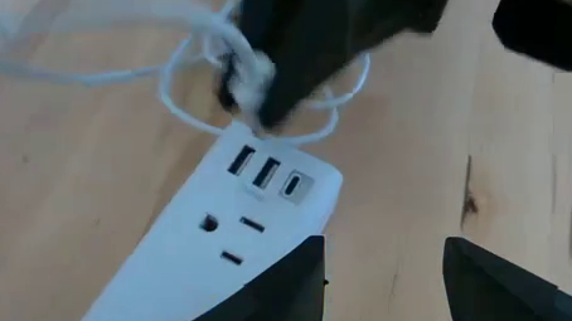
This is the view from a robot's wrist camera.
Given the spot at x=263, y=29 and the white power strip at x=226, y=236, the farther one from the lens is the white power strip at x=226, y=236.
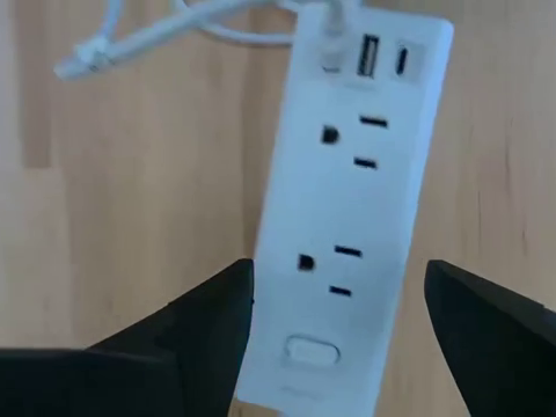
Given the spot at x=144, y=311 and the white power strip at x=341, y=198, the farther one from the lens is the spot at x=144, y=311.
